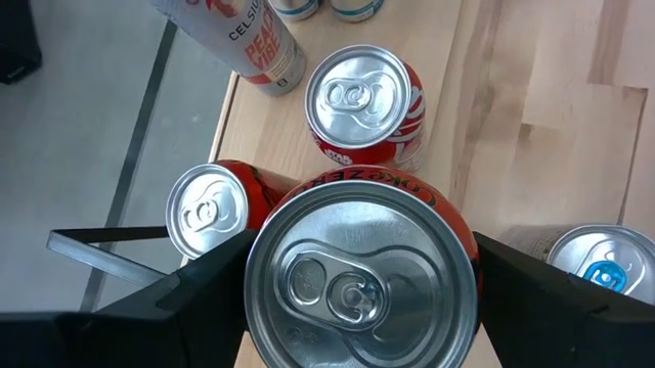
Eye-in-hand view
**To make the red can at (226, 193)'s bounding box enclose the Coca-Cola can at (364, 100) as well, do you extend it on the left or right side?
Options: left | right**
right

**Is a leftward move in the image the correct choice for getting from the Coca-Cola can at (364, 100) to the red can at (226, 193)?
Options: no | yes**
yes

**Suppose a haze effect is added that grows stronger toward the top of the picture; which of the Coca-Cola can at (364, 100) or the red can at (226, 193) looks hazier?
Options: the Coca-Cola can | the red can**
the Coca-Cola can

